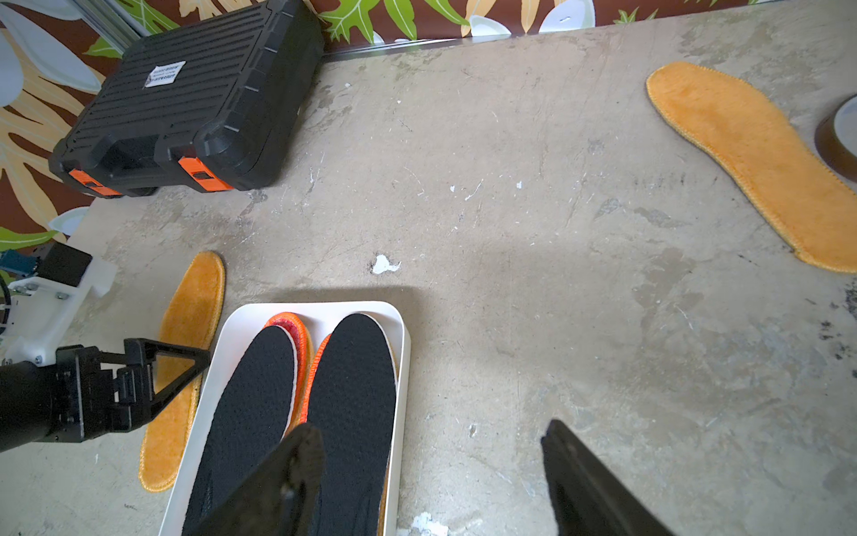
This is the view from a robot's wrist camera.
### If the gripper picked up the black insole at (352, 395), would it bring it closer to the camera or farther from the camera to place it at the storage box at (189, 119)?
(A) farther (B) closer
A

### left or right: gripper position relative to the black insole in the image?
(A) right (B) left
A

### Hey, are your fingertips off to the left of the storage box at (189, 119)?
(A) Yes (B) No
B

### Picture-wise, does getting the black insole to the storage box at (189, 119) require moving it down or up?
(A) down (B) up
B

